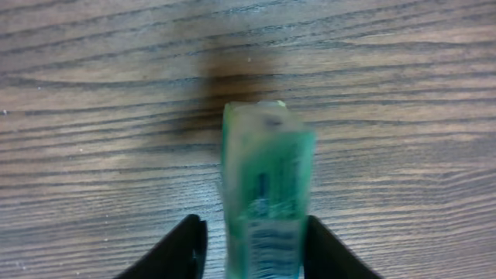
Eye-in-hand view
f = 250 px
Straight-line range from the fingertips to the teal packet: 2.0 centimeters.
